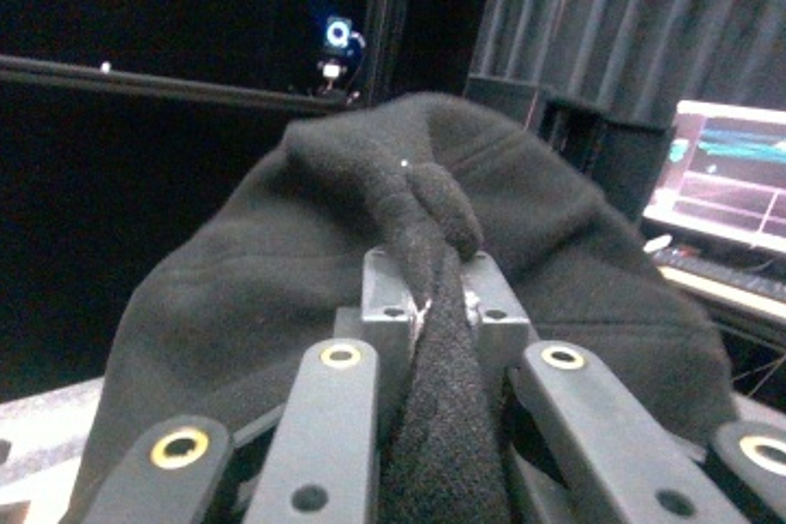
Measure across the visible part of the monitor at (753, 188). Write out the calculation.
True span ≈ 39.2 cm
Edges: (741, 241), (771, 111)
Span in the image = √((771 − 741)² + (241 − 111)²) = 133 px
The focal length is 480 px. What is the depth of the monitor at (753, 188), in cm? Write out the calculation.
Depth = focal length × true span / span in the image = 480 × 39.2 / 133 = 141.5 cm
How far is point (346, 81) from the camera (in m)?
1.491
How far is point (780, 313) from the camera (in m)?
1.072
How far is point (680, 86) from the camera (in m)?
1.610
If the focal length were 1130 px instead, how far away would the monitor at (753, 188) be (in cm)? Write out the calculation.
Depth = focal length × true span / span in the image = 1130 × 39.2 / 133 = 333.1 cm
